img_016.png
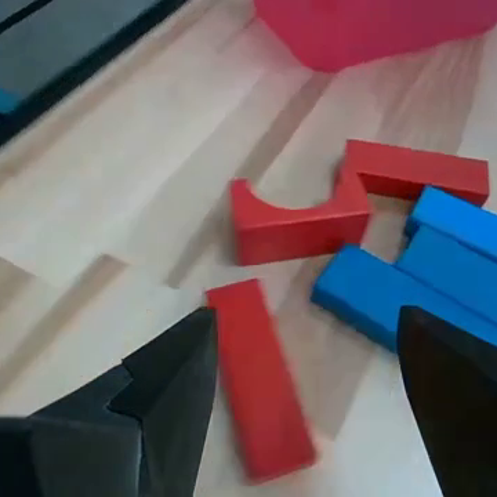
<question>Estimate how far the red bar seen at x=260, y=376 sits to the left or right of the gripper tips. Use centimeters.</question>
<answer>1.3cm left</answer>
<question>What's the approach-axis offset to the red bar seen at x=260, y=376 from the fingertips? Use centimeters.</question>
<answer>4.4cm</answer>
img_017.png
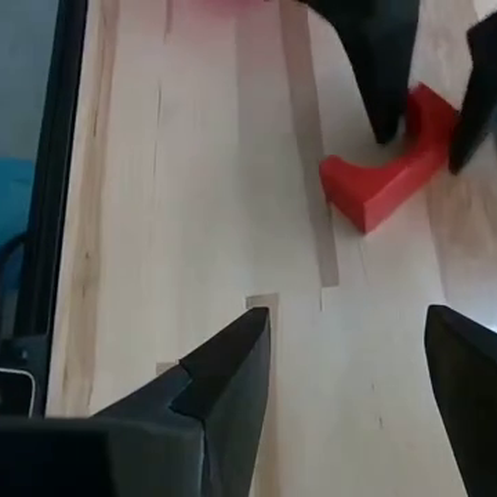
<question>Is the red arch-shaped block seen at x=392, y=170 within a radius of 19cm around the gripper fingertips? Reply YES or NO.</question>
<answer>YES</answer>
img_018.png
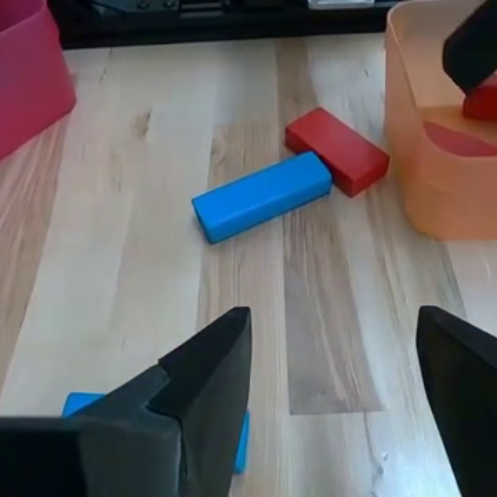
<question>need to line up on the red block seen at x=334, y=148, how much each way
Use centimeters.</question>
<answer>1.5cm right; 2.0cm up</answer>
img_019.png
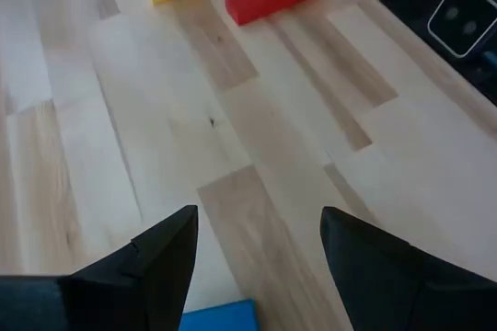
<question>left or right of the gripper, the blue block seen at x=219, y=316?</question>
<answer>Left</answer>
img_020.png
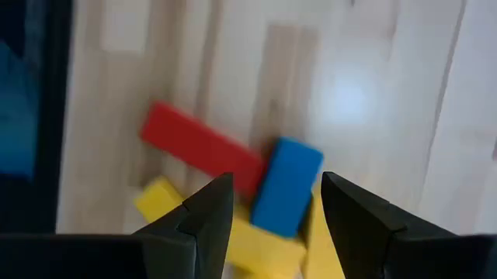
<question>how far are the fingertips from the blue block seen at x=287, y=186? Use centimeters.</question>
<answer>4.9cm</answer>
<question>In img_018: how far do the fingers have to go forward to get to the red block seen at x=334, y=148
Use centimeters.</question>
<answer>17.1cm</answer>
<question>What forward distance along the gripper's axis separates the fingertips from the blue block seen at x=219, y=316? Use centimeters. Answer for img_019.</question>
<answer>3.3cm</answer>
